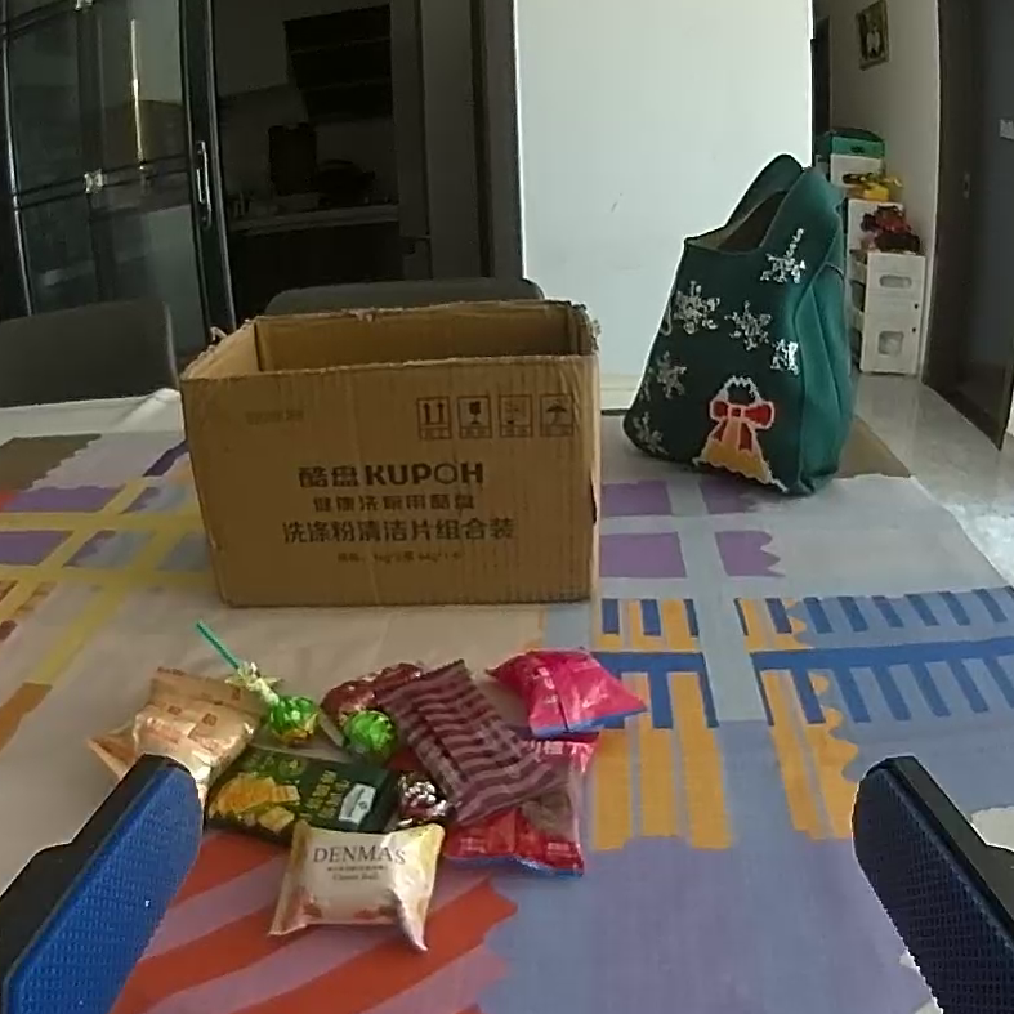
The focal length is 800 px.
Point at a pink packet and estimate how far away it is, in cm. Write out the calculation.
Location: (570, 687)
Edge pixels: (540, 650), (597, 730)
Apparent size = √((597 − 540)² + (730 − 650)²) = 98 px
Actual size ≈ 4.7 cm
Distance = focal length × actual size ÷ apparent size = 800 × 4.7 ÷ 98 = 38.4 cm
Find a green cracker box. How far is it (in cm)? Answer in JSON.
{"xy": [299, 790], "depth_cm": 31.8}
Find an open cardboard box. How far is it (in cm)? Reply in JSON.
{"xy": [402, 460], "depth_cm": 42.3}
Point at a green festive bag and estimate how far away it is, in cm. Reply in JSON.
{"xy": [756, 338], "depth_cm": 55.8}
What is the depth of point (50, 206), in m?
1.722
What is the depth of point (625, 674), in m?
0.405
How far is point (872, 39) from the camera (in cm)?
347.3
